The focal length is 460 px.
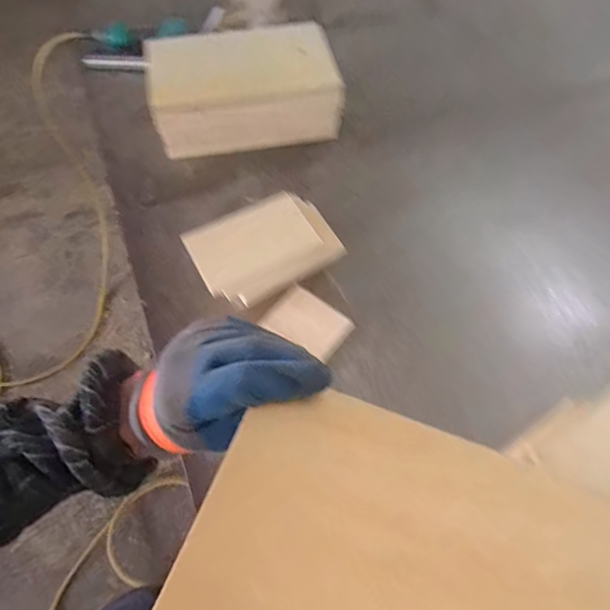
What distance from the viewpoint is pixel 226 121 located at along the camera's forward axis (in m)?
0.899

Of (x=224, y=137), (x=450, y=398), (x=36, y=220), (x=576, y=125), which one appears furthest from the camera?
(x=36, y=220)

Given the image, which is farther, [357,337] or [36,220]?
[36,220]

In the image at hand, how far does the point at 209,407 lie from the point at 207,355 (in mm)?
33

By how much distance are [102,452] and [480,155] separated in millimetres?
930

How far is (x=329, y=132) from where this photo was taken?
0.971m

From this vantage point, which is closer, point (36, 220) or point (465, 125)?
point (465, 125)

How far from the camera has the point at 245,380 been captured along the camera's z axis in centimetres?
28.9

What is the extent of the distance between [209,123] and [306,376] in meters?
0.739

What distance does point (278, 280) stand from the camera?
76.0 centimetres

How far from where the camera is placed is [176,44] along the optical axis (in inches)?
35.70

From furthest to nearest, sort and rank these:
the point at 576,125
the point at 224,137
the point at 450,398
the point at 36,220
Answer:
the point at 36,220
the point at 576,125
the point at 224,137
the point at 450,398

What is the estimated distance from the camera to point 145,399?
1.125ft

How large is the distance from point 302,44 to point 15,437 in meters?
0.895

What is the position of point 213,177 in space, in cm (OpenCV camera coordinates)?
(-18.8, -26.3, 95.1)

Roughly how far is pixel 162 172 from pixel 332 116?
36.7cm

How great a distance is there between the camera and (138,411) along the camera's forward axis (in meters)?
0.341

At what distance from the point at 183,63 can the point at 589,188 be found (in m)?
0.912

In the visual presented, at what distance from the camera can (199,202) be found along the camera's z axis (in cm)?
89.9

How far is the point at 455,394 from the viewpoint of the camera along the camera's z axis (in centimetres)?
70.9

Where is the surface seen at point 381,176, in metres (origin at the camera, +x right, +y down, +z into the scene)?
(0.151, -0.253, 0.908)

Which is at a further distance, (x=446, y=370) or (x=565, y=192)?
(x=565, y=192)

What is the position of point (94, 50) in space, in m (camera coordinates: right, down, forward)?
(-0.482, -0.584, 1.058)
